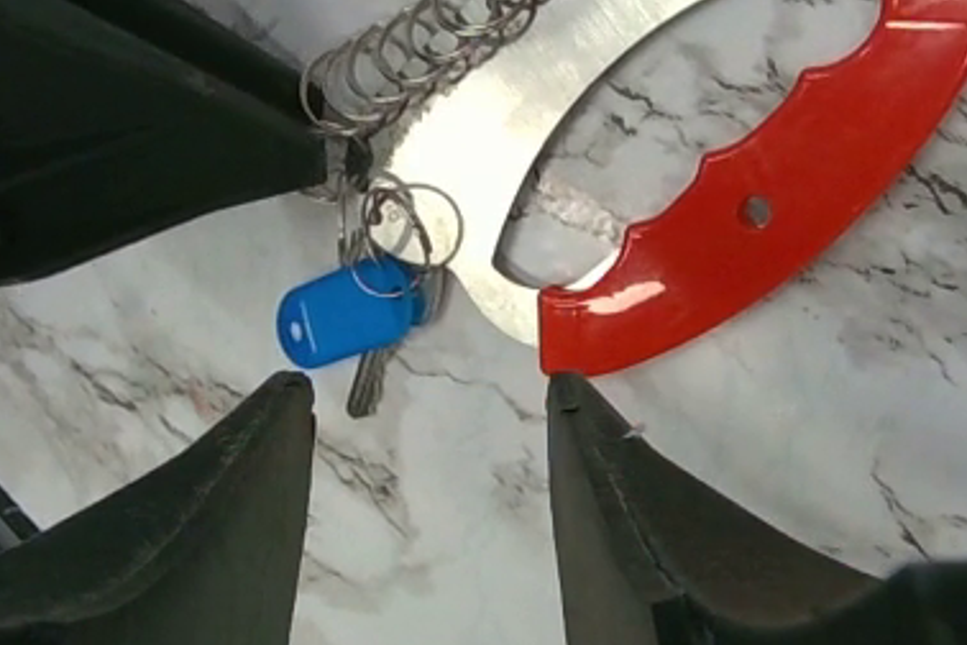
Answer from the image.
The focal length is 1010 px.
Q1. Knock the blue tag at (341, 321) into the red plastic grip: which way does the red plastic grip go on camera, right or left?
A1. right

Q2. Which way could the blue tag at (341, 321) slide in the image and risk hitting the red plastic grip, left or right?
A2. right

